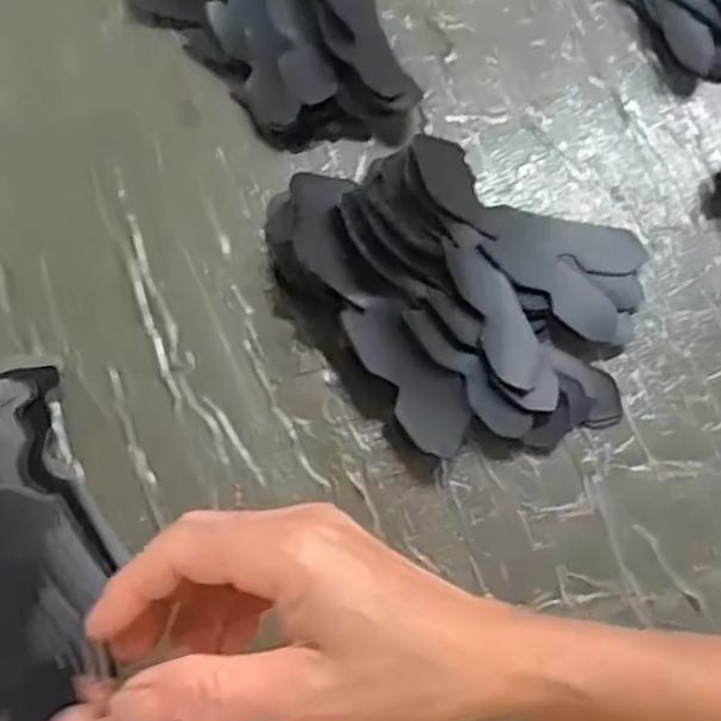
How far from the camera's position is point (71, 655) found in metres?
0.278

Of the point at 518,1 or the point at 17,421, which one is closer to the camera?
the point at 17,421

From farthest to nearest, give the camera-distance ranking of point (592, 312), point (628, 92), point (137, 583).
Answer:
point (628, 92)
point (592, 312)
point (137, 583)

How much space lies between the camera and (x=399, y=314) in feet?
1.267

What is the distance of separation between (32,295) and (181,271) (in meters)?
0.076

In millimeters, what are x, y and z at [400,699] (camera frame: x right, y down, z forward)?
(12, 102, 233)

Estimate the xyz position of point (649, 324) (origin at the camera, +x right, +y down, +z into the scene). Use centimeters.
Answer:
(15.3, -1.8, 42.1)

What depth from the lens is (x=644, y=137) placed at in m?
0.454

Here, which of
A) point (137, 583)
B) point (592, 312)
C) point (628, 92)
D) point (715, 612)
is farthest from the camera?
point (628, 92)

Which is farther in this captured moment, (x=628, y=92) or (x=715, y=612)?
(x=628, y=92)

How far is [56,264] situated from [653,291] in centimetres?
31.5

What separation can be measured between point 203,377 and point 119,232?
9.2cm

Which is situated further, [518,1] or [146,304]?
[518,1]

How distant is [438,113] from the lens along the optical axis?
46.0 centimetres

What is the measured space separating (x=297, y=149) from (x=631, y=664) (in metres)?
0.312

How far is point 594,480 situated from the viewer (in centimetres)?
39.4

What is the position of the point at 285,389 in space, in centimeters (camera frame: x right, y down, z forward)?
(-3.8, 1.6, 41.0)

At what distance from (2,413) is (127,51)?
0.214 m

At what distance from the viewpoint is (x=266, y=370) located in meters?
0.413

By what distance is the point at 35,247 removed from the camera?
0.431 m

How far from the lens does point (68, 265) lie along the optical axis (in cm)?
42.9

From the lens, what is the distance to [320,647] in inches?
9.30

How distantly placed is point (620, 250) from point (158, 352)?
24.6 cm
